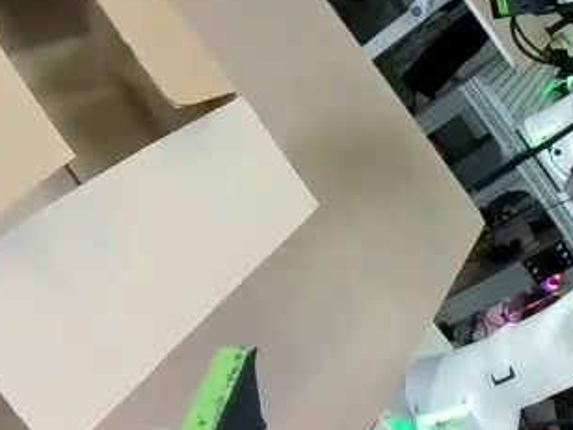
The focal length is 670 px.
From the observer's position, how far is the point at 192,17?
0.78m

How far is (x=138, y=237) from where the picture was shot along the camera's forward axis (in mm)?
458

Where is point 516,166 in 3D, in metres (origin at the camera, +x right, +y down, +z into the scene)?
(0.613, -0.130, 1.736)

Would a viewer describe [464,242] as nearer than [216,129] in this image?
No

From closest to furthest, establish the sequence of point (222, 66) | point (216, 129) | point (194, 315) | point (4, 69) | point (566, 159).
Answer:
point (4, 69) → point (194, 315) → point (216, 129) → point (222, 66) → point (566, 159)

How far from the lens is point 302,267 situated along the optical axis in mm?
712

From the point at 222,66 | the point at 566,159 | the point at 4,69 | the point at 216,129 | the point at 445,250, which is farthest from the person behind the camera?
the point at 566,159

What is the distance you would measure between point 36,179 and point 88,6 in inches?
13.60

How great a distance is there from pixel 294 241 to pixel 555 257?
134.3cm

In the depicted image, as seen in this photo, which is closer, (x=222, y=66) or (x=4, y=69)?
(x=4, y=69)

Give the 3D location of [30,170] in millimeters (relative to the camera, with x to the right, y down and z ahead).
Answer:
(-149, -25, 374)

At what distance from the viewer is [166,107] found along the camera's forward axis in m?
0.65

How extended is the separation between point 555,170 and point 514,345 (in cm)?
104.9

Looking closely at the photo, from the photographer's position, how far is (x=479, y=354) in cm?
87.2

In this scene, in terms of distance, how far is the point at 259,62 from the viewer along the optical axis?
834mm

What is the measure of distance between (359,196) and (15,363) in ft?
1.83

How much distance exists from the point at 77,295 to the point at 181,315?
0.08 metres

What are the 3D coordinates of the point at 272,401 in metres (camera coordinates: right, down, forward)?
(-0.015, 0.169, 0.602)

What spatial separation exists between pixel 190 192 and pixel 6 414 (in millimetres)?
213

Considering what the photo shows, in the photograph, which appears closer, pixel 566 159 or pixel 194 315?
pixel 194 315

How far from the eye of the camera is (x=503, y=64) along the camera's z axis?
6.173 feet

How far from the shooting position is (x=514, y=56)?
1672mm

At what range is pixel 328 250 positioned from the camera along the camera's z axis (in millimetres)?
752
